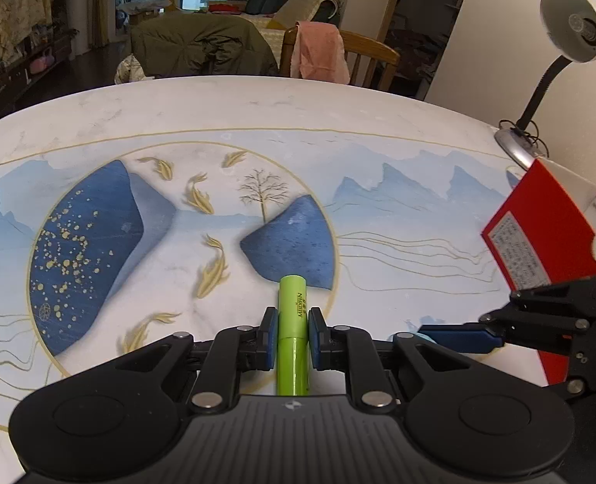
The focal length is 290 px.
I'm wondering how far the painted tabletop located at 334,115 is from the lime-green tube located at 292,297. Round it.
30cm
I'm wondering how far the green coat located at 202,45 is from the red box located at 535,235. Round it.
113cm
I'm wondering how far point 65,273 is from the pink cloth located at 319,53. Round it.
102cm
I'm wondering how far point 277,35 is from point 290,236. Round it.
173cm
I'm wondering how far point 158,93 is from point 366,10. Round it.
191cm
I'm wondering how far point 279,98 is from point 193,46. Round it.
78cm
